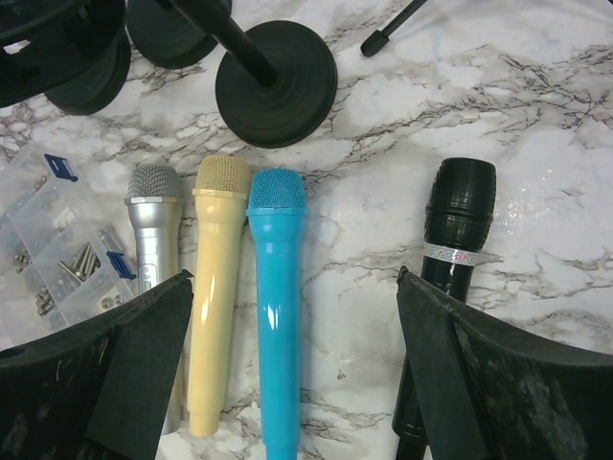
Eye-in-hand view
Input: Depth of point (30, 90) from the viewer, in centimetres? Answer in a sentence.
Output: In this image, the depth of point (30, 90) is roughly 14.5cm.
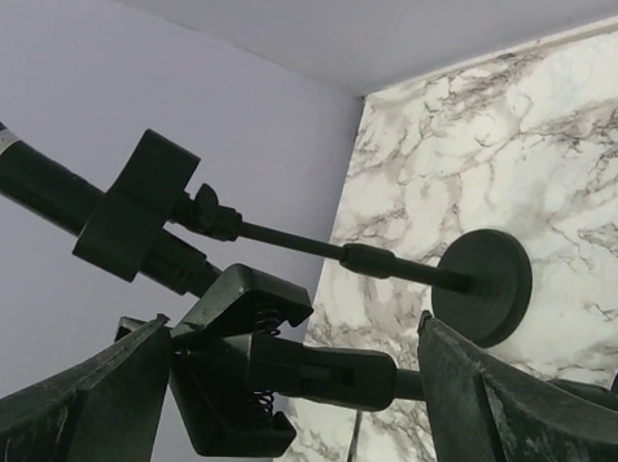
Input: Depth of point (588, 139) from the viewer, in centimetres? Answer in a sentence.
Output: In this image, the depth of point (588, 139) is roughly 40.5cm.
